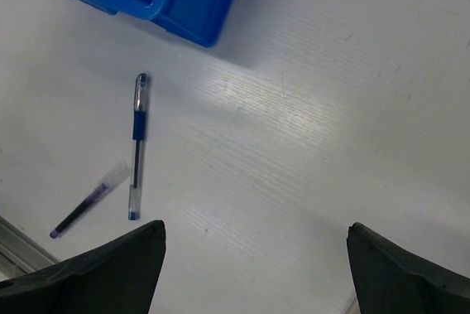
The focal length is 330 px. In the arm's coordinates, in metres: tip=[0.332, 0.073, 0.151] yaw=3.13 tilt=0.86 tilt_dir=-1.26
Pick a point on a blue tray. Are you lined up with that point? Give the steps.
Blue tray: at (193, 15)
Spot straight below the gripper: (316, 200)
Error right in the image ≈ -0.089 m
Error up in the image ≈ 0.146 m
Image right, in the arm's axes = (cos(yaw), sin(yaw)) = (cos(3.13), sin(3.13)) = (-1.000, 0.012)
Image up, in the arm's axes = (-sin(yaw), cos(yaw)) = (-0.012, -1.000)
Move = error right × image right + error up × image up = -0.089 × (-1.000, 0.012) + 0.146 × (-0.012, -1.000) = (0.087, -0.147) m
New position = tip + move = (0.332, 0.073) + (0.087, -0.147) = (0.419, -0.074) m
Length of the move = √(0.087² + (-0.147)²) = 0.171 m
Lined up (within 0.02 m)? 0.171 ≥ 0.02, so no
